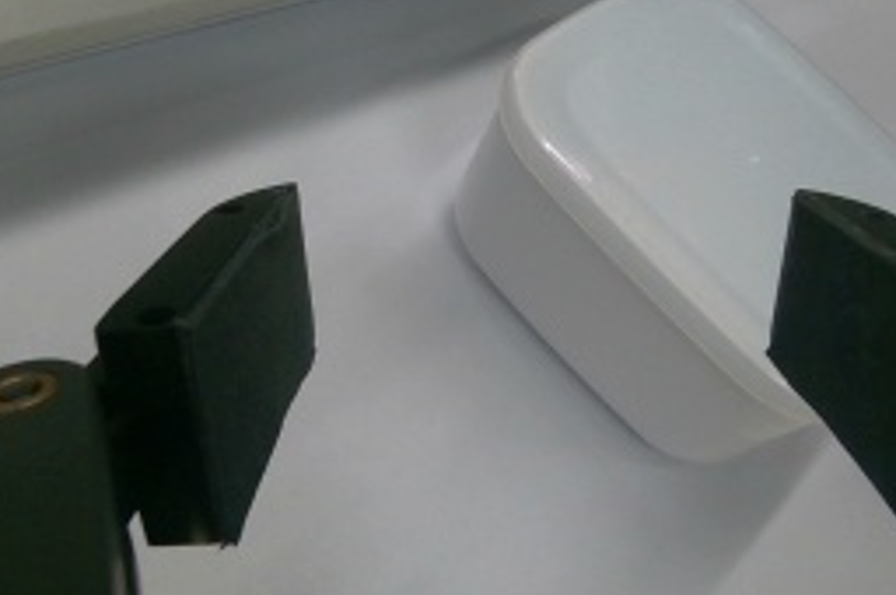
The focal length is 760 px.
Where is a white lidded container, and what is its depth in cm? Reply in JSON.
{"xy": [705, 201], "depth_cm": 19.0}
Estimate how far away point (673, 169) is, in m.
0.192
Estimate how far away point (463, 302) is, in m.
0.227
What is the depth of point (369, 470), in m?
0.191
